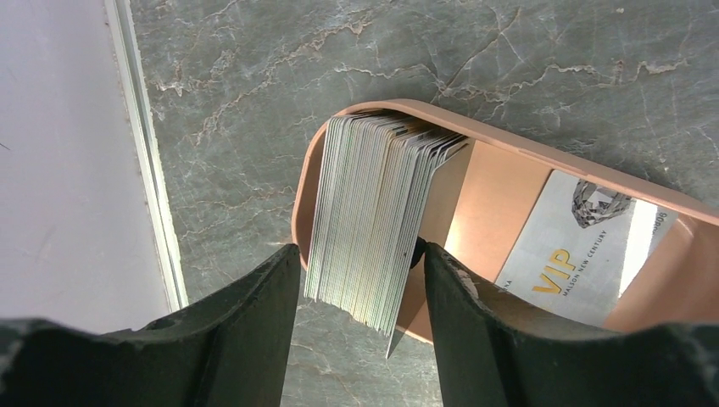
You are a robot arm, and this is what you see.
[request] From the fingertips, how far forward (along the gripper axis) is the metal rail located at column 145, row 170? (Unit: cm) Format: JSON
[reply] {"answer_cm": 12.4}
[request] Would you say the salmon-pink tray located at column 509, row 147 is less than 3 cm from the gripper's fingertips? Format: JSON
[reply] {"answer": false}
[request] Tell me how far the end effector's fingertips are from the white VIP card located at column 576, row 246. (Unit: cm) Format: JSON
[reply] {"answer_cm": 10.7}
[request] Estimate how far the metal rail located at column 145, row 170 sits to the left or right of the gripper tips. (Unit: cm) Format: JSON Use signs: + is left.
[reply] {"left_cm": 17.1}
